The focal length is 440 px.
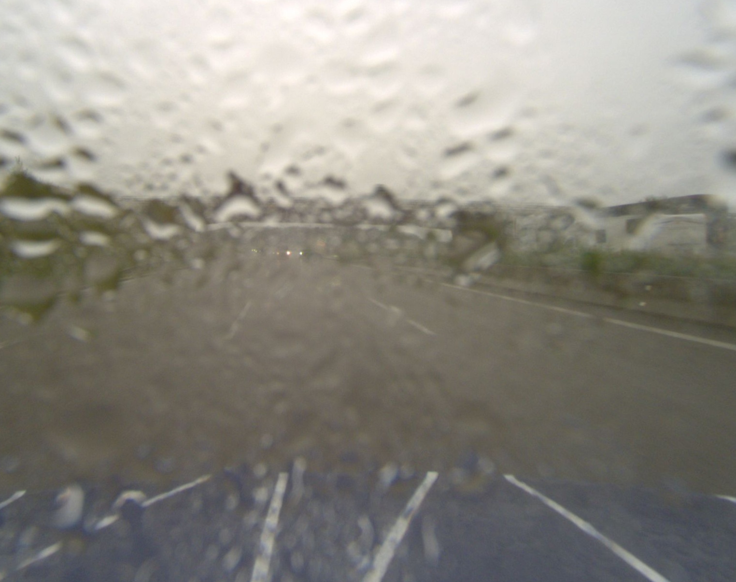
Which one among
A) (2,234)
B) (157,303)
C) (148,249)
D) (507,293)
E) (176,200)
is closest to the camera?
(157,303)

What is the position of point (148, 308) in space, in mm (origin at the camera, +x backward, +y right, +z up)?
(-12022, -6484, -548)

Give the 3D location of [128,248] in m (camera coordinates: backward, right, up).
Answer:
(-39.09, -23.50, 4.01)

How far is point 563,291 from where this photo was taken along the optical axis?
1311 centimetres

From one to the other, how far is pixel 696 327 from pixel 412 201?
60.2 metres

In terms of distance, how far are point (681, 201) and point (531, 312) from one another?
1554 cm

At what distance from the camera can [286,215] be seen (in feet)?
209

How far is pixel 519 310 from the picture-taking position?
12466mm

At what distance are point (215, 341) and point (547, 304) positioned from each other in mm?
9434

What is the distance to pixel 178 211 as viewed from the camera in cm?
6487

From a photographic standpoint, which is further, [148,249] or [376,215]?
[376,215]

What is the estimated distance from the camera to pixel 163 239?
2289 inches

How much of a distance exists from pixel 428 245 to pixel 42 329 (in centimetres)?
2239

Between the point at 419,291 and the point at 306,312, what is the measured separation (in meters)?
6.51

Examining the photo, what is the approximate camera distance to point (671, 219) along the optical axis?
64.5 feet

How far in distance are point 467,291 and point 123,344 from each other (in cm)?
1278

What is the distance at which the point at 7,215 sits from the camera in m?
25.2

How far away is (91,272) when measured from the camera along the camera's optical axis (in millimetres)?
26768

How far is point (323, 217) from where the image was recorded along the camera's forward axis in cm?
6748

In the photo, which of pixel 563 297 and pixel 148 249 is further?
pixel 148 249

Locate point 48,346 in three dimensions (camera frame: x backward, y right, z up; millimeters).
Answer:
(-7218, -5881, -1059)

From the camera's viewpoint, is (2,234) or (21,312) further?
(2,234)

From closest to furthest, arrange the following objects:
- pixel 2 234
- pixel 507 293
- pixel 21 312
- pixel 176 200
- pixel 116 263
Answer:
pixel 21 312 → pixel 507 293 → pixel 2 234 → pixel 116 263 → pixel 176 200
